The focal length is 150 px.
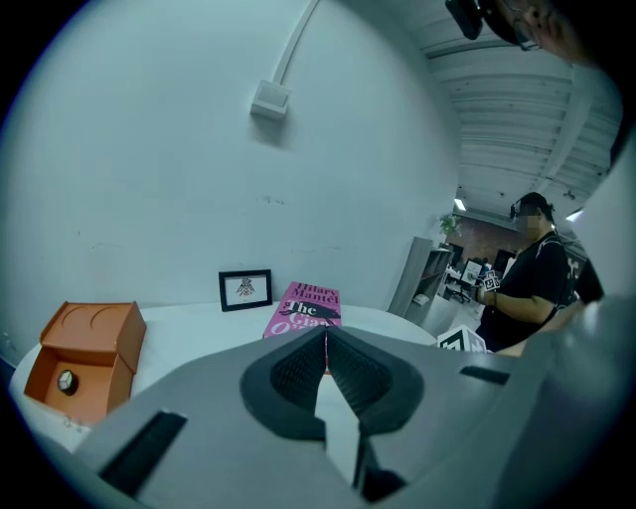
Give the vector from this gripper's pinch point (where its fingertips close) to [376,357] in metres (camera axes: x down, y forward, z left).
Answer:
(-0.004, -0.048, -0.019)

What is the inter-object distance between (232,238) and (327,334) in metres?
0.381

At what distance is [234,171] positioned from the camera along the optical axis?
1.054ft

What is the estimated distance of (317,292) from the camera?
1.509 feet

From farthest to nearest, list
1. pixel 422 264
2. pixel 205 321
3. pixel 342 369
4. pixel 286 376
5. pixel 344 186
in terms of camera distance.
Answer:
pixel 422 264 > pixel 344 186 > pixel 205 321 > pixel 342 369 > pixel 286 376

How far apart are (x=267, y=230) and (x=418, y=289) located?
5.107 feet

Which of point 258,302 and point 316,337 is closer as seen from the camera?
point 316,337

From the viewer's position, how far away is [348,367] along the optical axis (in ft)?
0.257

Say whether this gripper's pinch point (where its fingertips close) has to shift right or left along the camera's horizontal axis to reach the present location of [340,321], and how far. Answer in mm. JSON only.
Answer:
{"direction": "right", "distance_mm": 43}

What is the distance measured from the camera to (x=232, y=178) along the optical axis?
32.5cm

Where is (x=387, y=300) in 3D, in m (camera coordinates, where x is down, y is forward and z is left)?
(0.339, 1.020, -0.494)

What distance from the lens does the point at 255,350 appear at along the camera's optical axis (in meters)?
0.068

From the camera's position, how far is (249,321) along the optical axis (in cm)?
37.4

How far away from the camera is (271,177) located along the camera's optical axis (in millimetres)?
376

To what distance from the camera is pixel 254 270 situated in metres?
0.431

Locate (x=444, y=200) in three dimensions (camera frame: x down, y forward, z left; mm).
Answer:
(-498, 1098, -1147)

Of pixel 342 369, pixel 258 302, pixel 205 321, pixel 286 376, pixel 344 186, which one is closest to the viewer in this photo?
pixel 286 376

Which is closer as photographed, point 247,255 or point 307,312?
point 307,312

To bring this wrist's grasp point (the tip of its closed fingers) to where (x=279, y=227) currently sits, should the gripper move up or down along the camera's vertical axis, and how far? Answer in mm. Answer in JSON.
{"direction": "up", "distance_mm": 136}

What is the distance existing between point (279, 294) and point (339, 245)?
0.294 meters

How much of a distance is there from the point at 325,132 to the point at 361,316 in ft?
2.045

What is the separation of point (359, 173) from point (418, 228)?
0.692 m

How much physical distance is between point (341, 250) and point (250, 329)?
0.426 m

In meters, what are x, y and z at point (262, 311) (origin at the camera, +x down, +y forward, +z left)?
(0.173, 0.422, 0.171)

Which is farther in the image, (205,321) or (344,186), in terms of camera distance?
(344,186)

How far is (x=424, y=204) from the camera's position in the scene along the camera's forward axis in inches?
34.65

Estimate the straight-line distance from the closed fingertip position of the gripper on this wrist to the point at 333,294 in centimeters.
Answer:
36.6
